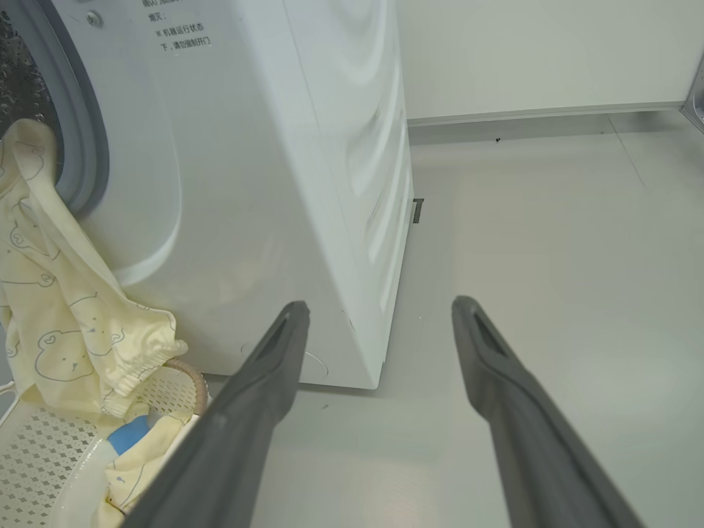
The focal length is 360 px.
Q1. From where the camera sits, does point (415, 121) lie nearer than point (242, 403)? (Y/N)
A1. N

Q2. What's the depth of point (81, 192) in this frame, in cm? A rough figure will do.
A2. 31

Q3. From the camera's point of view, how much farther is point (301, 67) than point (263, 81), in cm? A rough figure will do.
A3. 3

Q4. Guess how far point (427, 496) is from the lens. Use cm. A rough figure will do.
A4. 39

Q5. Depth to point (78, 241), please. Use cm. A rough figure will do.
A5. 34

